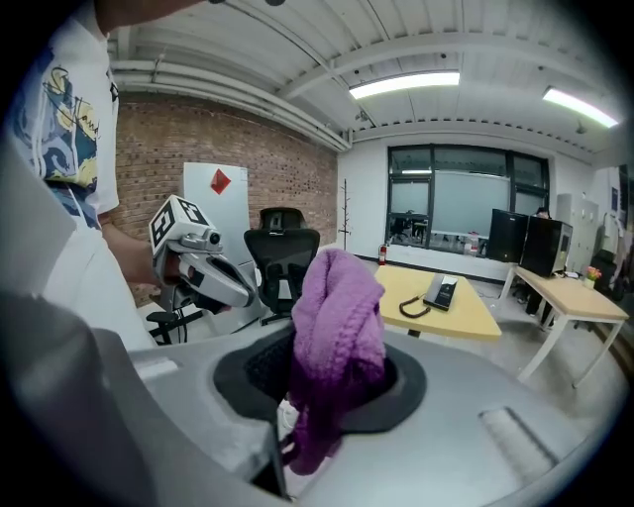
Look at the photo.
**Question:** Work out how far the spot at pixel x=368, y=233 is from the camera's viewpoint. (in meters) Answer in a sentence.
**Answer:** It's about 3.02 meters away.

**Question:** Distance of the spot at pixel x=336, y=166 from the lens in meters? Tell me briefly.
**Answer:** Approximately 2.98 meters.

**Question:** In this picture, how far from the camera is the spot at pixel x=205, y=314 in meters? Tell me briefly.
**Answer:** About 1.32 meters.

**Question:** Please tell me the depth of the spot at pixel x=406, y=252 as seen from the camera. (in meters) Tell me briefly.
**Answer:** Around 2.66 meters.

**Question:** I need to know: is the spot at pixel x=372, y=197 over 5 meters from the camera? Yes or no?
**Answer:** No

